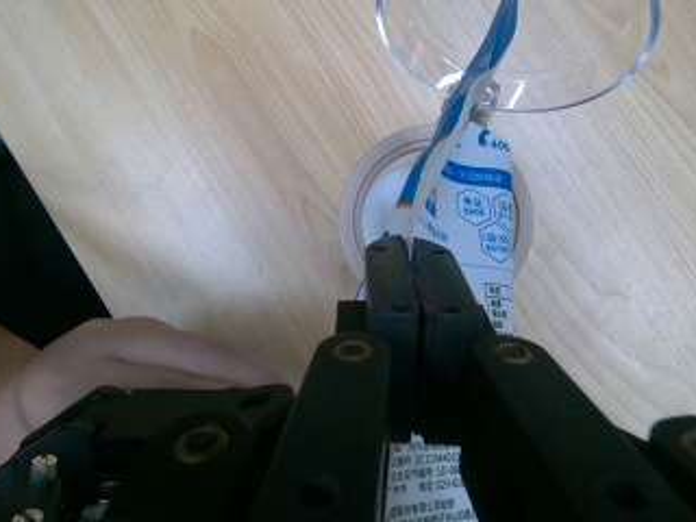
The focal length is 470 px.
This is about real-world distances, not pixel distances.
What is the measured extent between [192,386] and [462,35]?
0.245 meters

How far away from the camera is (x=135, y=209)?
0.295 m

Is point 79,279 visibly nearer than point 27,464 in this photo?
No

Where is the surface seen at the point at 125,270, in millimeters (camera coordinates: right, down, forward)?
(-137, 6, 295)

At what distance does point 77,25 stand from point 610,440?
0.360 m

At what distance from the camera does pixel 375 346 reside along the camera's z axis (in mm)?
74

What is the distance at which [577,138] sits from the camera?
274 mm

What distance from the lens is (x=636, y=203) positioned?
27.1cm

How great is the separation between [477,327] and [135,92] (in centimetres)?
28.9

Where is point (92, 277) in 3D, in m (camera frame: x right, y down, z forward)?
(-0.158, 0.010, 0.297)

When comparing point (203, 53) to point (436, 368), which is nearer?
point (436, 368)

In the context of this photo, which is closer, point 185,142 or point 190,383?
point 190,383

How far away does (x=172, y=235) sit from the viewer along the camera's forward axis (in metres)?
0.293

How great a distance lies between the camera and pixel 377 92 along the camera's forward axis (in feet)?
0.934

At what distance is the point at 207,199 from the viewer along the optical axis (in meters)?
0.292

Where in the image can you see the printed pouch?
(470, 205)

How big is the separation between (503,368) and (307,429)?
3.1 cm

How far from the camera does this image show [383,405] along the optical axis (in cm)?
6.1
